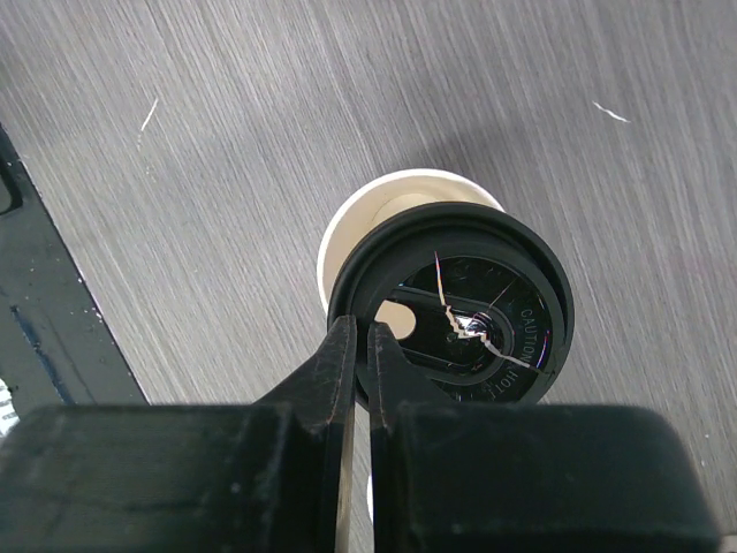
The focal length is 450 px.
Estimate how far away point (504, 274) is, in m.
0.148
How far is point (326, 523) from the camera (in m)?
0.076
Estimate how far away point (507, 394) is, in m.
0.156
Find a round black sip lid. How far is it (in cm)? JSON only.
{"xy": [489, 339], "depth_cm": 15.3}
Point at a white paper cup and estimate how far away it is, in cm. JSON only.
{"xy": [395, 192], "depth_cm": 19.2}
